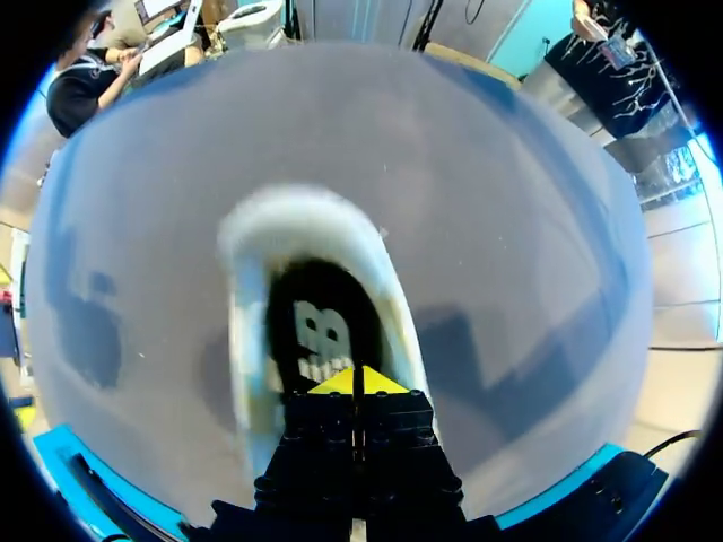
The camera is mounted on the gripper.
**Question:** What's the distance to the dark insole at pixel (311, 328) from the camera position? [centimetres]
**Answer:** approx. 11.8 cm

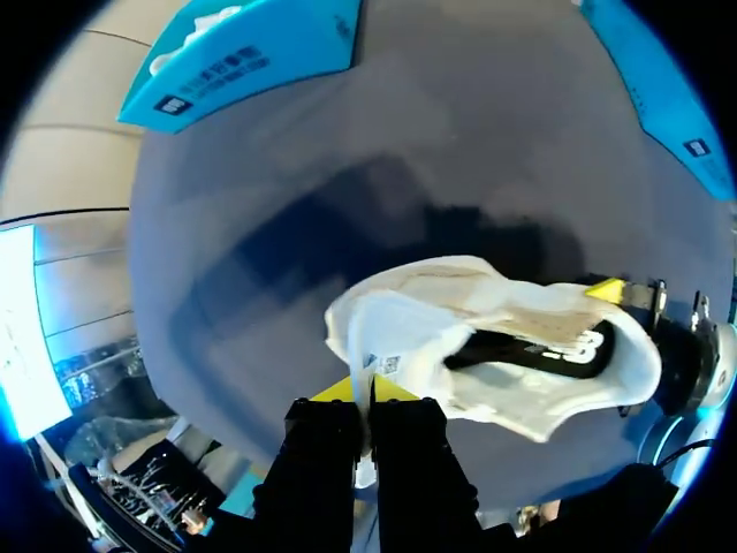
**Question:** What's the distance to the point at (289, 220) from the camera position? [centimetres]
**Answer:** approx. 24.7 cm

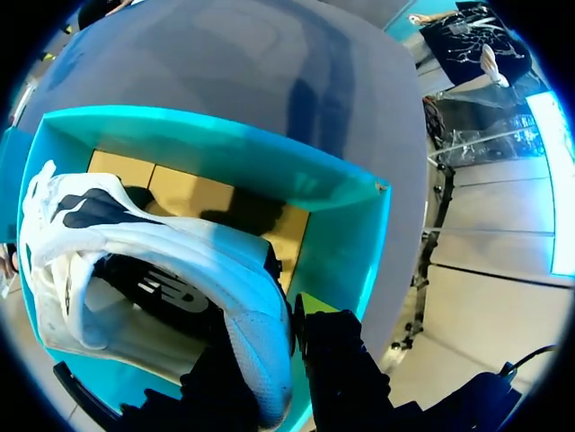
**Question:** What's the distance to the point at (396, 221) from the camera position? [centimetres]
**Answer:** approx. 28.1 cm

